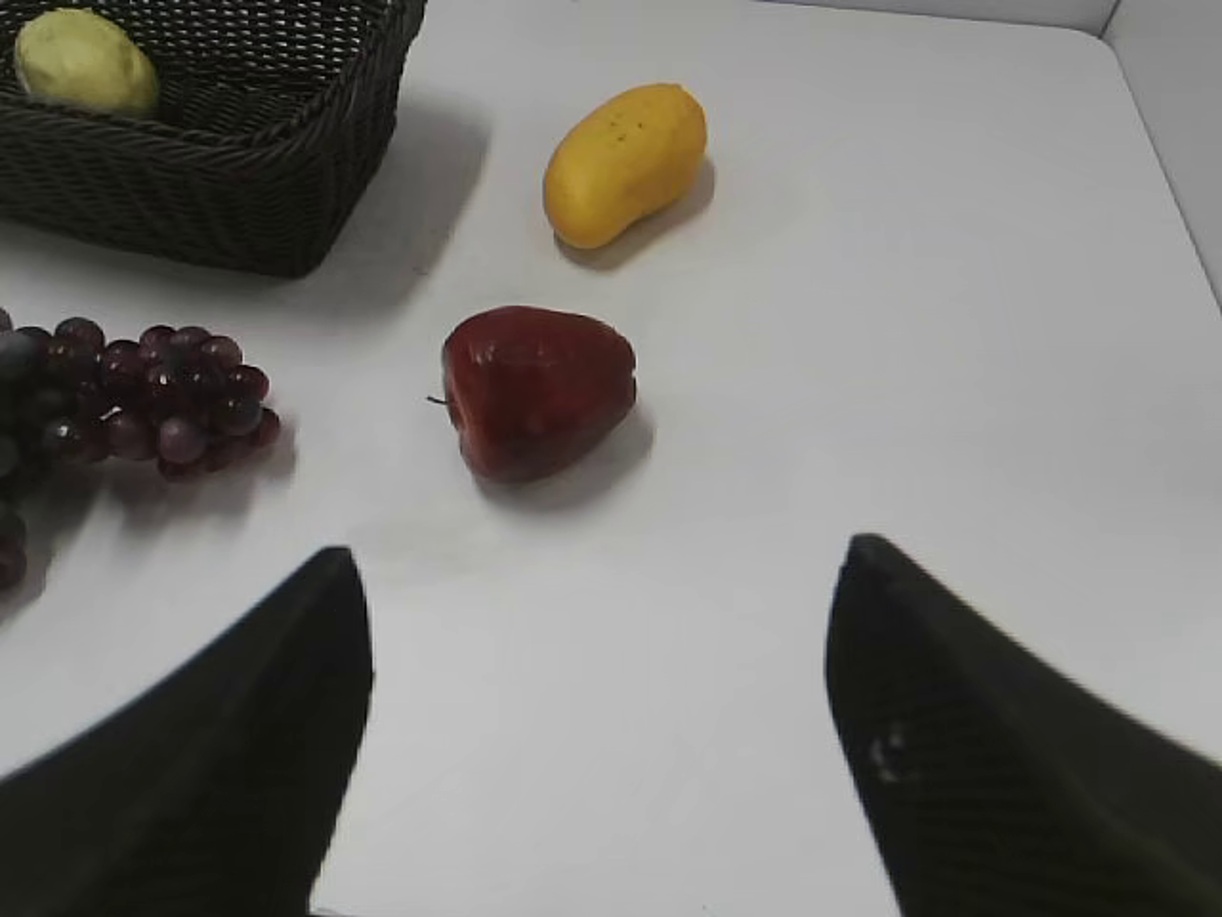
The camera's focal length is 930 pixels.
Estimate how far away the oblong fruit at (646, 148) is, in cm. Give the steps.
Actual size ≈ 10.5 cm
Endpoints: (546, 211), (704, 113)
Apparent size = √((704 − 546)² + (211 − 113)²) = 186 px
Depth = focal length × actual size ÷ apparent size = 930 × 10.5 ÷ 186 = 52.5 cm
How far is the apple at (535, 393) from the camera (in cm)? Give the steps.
Actual size ≈ 8.3 cm
Endpoints: (445, 398), (636, 389)
Apparent size = √((636 − 445)² + (398 − 389)²) = 191 px
Depth = focal length × actual size ÷ apparent size = 930 × 8.3 ÷ 191 = 40.4 cm
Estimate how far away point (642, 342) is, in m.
0.482
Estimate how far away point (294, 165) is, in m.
0.431
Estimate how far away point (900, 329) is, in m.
0.481
